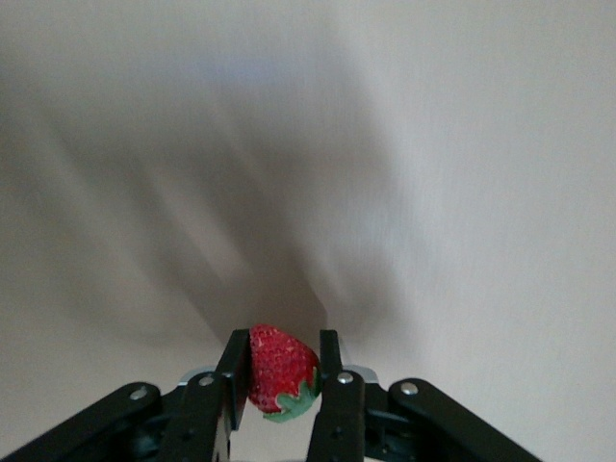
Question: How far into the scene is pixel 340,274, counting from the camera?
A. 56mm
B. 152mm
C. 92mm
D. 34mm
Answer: B. 152mm

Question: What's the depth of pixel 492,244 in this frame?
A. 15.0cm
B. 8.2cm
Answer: A. 15.0cm

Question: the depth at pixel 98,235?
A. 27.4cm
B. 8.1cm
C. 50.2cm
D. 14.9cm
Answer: D. 14.9cm

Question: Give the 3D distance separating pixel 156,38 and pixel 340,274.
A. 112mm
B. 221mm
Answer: A. 112mm

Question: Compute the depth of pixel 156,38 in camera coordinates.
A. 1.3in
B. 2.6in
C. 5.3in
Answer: C. 5.3in

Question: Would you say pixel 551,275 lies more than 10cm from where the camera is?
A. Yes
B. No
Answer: A. Yes

